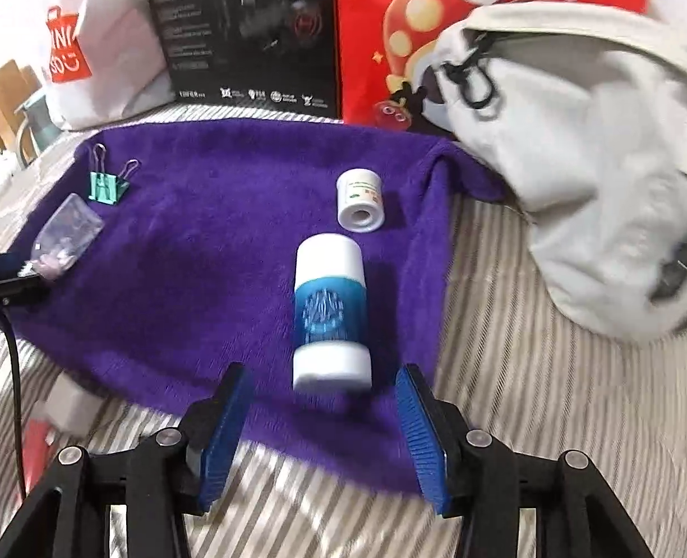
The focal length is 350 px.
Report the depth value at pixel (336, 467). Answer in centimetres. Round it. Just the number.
14

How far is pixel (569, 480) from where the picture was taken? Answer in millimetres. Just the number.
58

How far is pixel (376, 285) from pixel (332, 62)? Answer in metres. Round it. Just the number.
0.20

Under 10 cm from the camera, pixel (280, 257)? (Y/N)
N.

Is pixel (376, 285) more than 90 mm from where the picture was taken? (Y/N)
Y.

